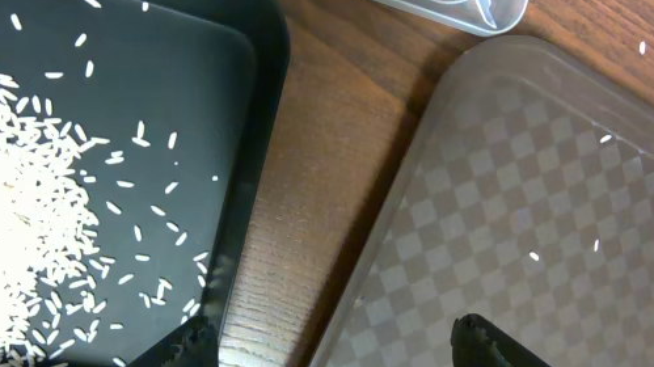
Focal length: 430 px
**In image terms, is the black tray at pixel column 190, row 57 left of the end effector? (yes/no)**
Yes.

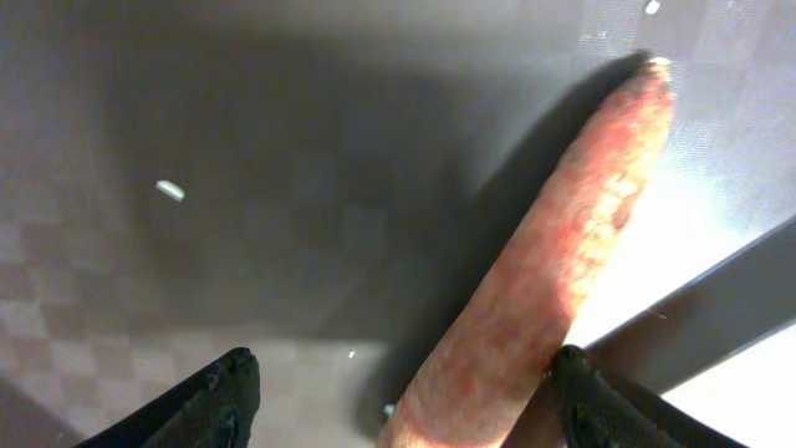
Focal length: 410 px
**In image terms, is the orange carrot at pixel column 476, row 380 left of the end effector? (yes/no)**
No.

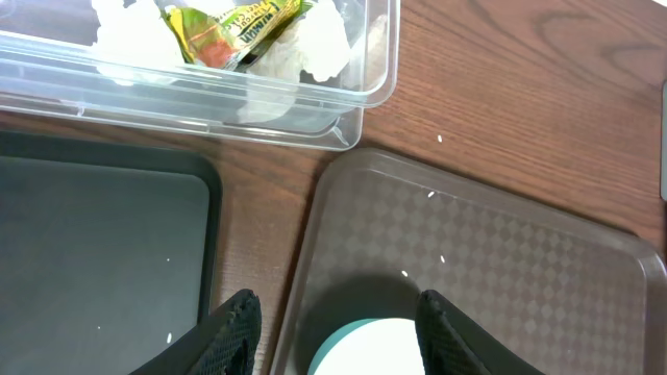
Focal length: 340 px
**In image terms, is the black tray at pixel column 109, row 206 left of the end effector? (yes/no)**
Yes.

